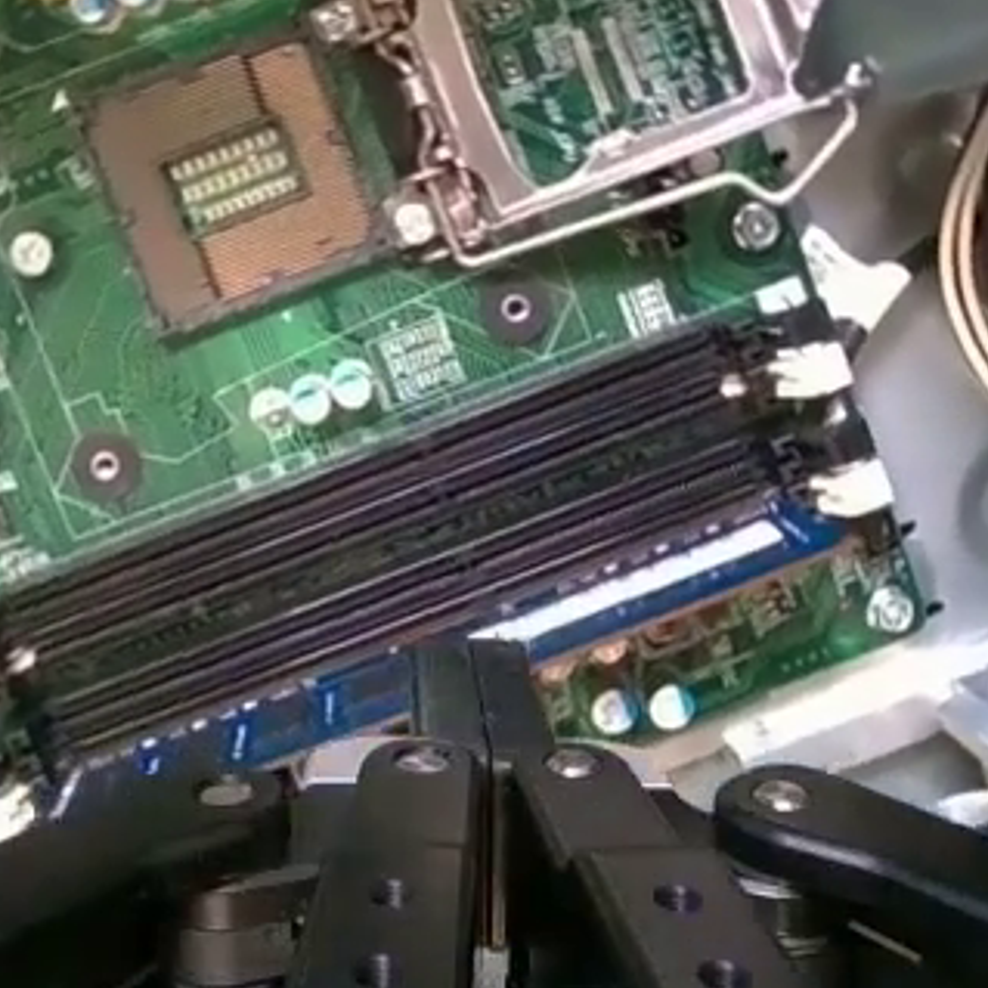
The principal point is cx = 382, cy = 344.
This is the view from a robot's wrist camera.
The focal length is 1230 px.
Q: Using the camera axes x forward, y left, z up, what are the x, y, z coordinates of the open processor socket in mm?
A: (204, 27, 27)
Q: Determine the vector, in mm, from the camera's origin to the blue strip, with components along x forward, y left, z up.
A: (184, -44, -36)
